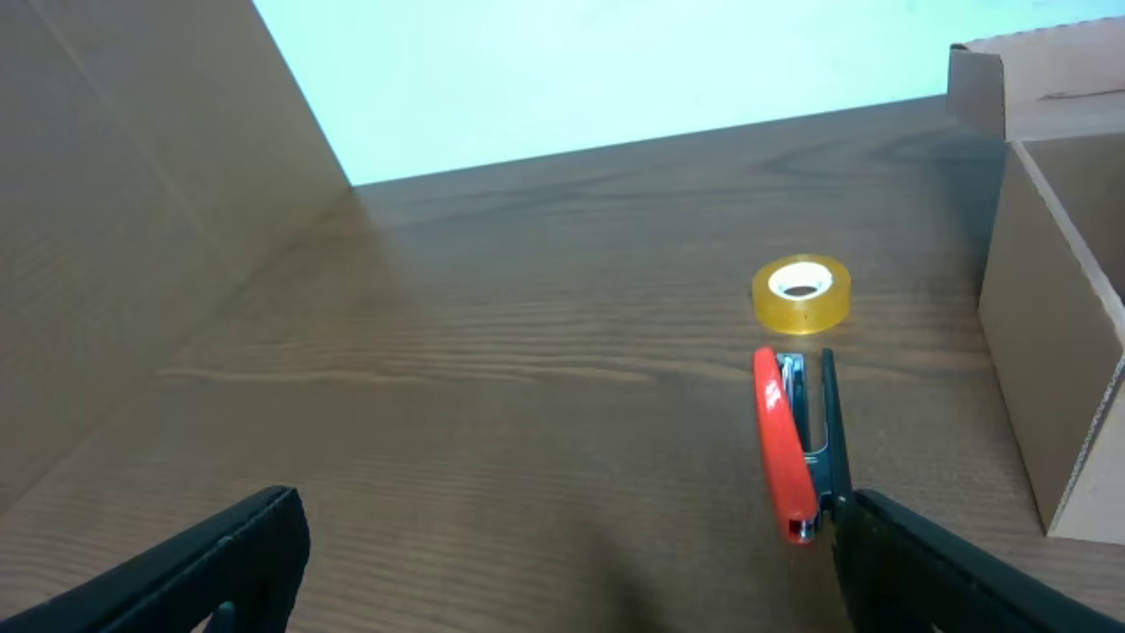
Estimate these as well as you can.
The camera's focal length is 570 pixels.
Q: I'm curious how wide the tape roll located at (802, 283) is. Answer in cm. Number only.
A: 5.3
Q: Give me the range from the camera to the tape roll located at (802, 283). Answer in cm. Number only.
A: 34.3
